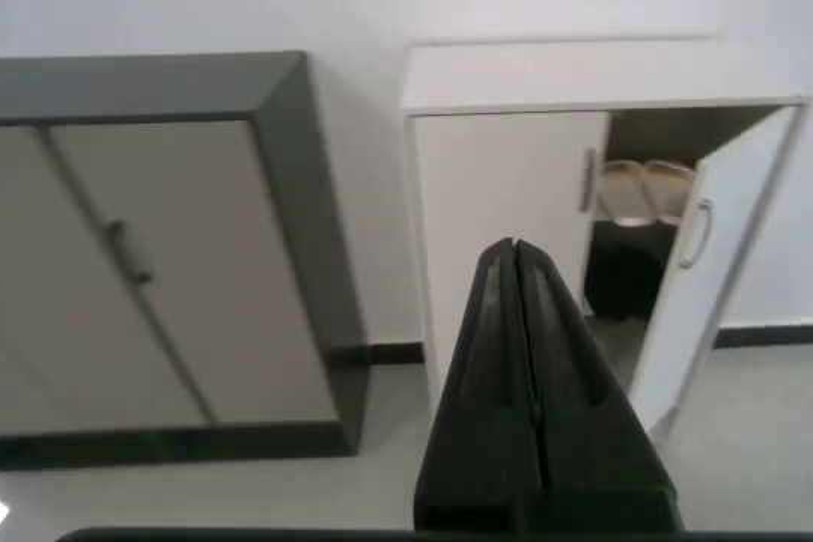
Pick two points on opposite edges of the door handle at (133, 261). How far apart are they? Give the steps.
Actual size ≈ 10.0 cm
Edge pixels: (111, 224), (146, 283)
Apparent size = √((146 − 111)² + (283 − 224)²) = 69 px
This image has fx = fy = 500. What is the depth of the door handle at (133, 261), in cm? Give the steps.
Depth = focal length × actual size / apparent size = 500 × 10.0 / 69 = 72.5 cm
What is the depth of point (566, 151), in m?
0.632
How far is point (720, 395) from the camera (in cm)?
117.4
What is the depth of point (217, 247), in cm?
70.4
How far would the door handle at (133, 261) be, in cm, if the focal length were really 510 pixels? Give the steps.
Depth = focal length × actual size / apparent size = 510 × 10.0 / 69 = 73.9 cm
